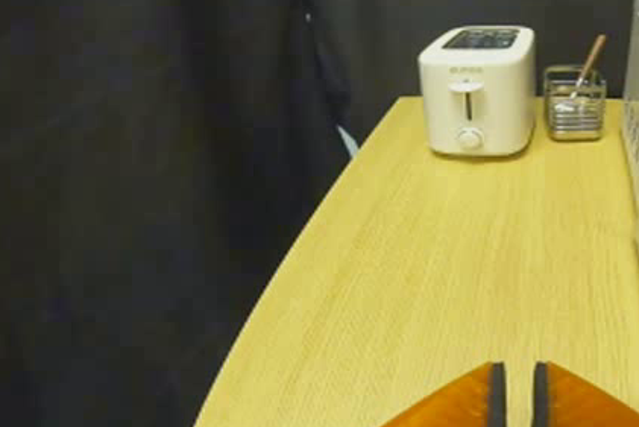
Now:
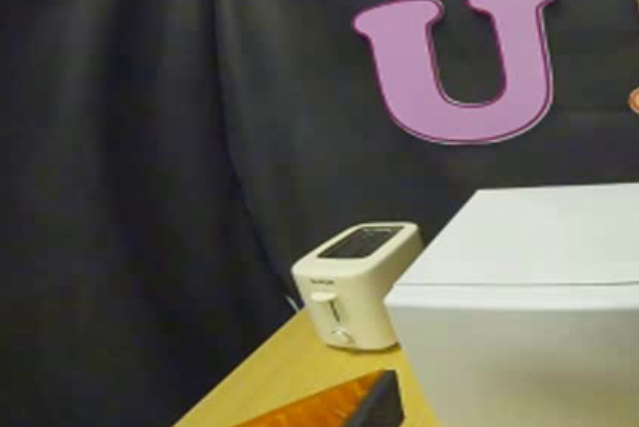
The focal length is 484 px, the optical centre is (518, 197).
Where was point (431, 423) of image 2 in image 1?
[621, 210]
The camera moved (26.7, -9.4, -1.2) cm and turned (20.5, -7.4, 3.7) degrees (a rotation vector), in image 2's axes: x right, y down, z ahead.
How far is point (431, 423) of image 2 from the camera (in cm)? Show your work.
In image 1: (621, 210)
Lens distortion: too large to triangulate
Estimated depth ≈ 45.8 cm
